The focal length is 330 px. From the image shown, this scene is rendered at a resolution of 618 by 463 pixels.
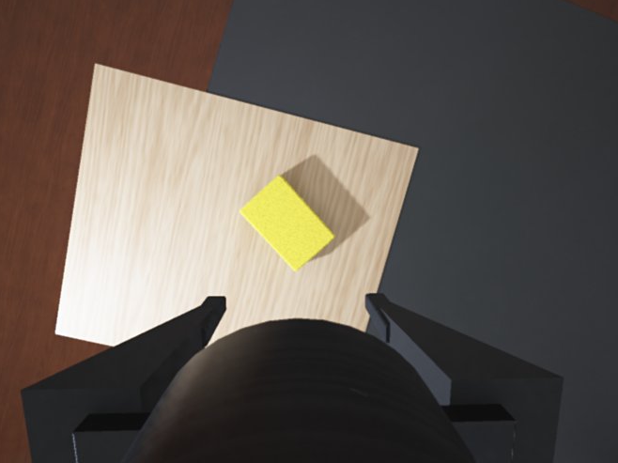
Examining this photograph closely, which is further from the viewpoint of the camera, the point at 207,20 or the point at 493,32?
the point at 207,20

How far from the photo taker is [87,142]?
0.418 metres

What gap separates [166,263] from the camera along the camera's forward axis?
1.457ft

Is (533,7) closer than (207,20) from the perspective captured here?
Yes

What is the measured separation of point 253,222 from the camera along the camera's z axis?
0.414 m

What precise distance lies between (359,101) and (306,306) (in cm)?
28.1

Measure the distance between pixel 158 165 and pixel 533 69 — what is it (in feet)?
1.630

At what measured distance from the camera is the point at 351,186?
1.443 feet

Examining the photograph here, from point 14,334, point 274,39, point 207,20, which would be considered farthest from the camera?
point 14,334

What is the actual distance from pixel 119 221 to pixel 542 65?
0.582m

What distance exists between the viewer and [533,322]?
47.9 centimetres

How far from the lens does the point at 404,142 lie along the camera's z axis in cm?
43.6

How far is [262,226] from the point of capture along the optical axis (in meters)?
0.415

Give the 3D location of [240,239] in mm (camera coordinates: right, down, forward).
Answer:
(-92, 12, 444)

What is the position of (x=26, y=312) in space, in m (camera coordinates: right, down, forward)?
(-0.926, 0.265, 1.061)

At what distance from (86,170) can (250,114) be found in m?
0.224

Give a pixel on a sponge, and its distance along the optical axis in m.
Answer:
(287, 223), 0.415 m

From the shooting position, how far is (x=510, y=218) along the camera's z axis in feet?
1.497
